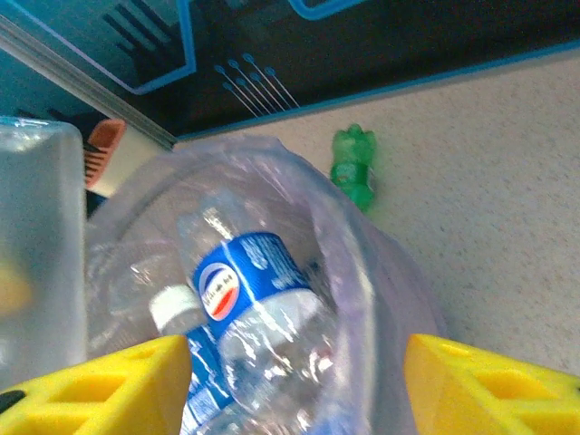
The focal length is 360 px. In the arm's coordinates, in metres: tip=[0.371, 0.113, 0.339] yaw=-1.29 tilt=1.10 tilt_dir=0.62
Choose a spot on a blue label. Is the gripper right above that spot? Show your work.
Blue label: pixel (252, 267)
Where the gripper would land: (366, 372)
Offset right in the image ≈ -0.052 m
Offset up in the image ≈ 0.051 m
Image right, in the arm's axes = (cos(yaw), sin(yaw)) = (cos(-1.29), sin(-1.29)) = (0.277, -0.961)
Image up, in the arm's axes = (-sin(yaw), cos(yaw)) = (0.961, 0.277)
Move = offset right × image right + offset up × image up = -0.052 × (0.277, -0.961) + 0.051 × (0.961, 0.277) = (0.035, 0.064) m
Target = tip + move = (0.371, 0.113) + (0.035, 0.064) = (0.406, 0.177) m
Distance to move = √(0.035² + 0.064²) = 0.073 m
Lined up (within 0.02 m)? 0.073 ≥ 0.02, so no
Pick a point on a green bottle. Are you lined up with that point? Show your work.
Green bottle: pixel (353, 145)
Where the gripper would land: (366, 372)
Offset right in the image ≈ -0.076 m
Offset up in the image ≈ 0.314 m
Image right, in the arm's axes = (cos(yaw), sin(yaw)) = (cos(-1.29), sin(-1.29)) = (0.277, -0.961)
Image up, in the arm's axes = (-sin(yaw), cos(yaw)) = (0.961, 0.277)
Move = offset right × image right + offset up × image up = -0.076 × (0.277, -0.961) + 0.314 × (0.961, 0.277) = (0.281, 0.160) m
Target = tip + move = (0.371, 0.113) + (0.281, 0.160) = (0.652, 0.273) m
Distance to move = √(0.281² + 0.160²) = 0.323 m
Lined up (within 0.02 m)? 0.323 ≥ 0.02, so no
